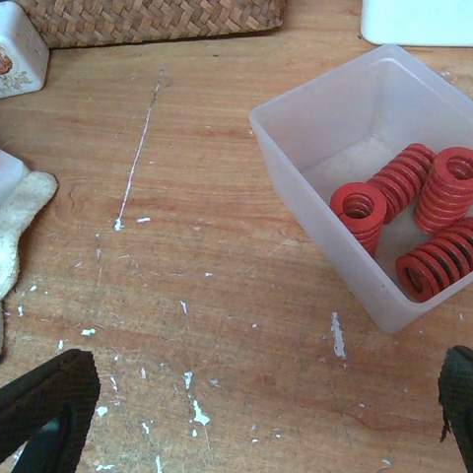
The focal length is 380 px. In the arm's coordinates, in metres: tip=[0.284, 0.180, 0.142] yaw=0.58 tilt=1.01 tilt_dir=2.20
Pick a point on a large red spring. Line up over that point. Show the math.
Large red spring: at (459, 172)
Going straight down, the gripper lands at: (290, 419)
Gap right in the picture ≈ 0.103 m
Gap up in the picture ≈ 0.123 m
Picture right, in the arm's axes = (cos(yaw), sin(yaw)) = (cos(0.58), sin(0.58)) = (0.836, 0.548)
Picture up, in the arm's axes = (-sin(yaw), cos(yaw)) = (-0.548, 0.836)
Move = gap right · picture right + gap up · picture up = 0.103 · (0.836, 0.548) + 0.123 · (-0.548, 0.836) = (0.019, 0.159) m
Goal = tip + move = (0.284, 0.180) + (0.019, 0.159) = (0.303, 0.339) m
Length of the move = √(0.019² + 0.159²) = 0.160 m
Already lined up (within 0.02 m)? 0.160 ≥ 0.02, so no
